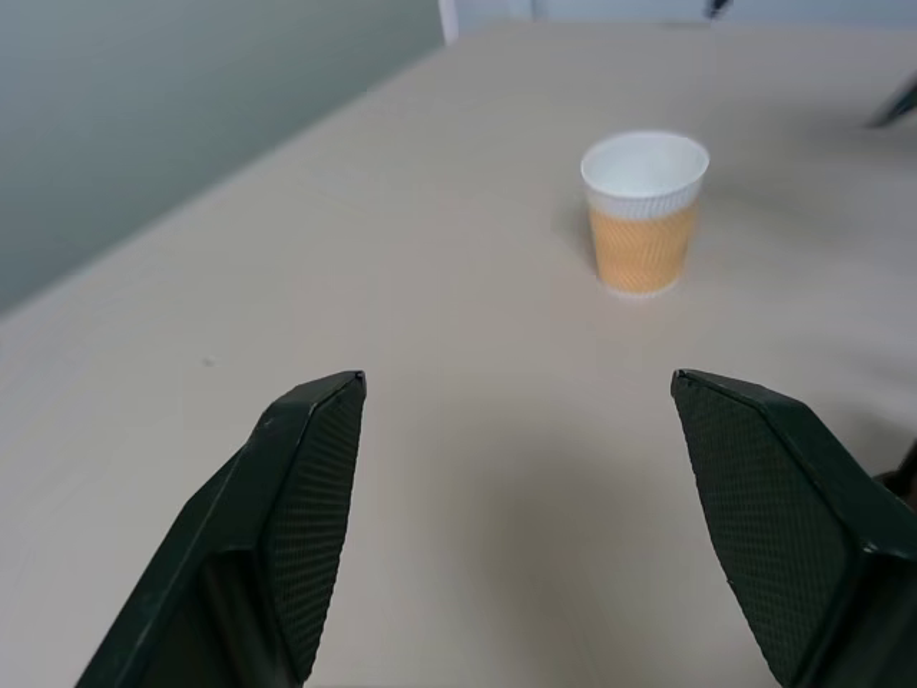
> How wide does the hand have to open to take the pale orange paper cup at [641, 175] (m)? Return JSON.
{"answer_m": 0.063}
